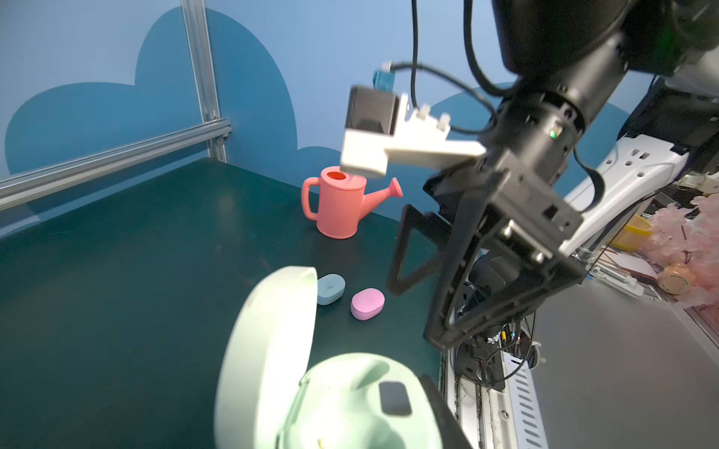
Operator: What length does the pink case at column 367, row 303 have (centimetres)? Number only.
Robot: 6.0
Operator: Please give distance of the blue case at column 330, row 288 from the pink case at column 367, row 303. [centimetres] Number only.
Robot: 6.2
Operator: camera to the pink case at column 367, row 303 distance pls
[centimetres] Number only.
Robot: 39.9
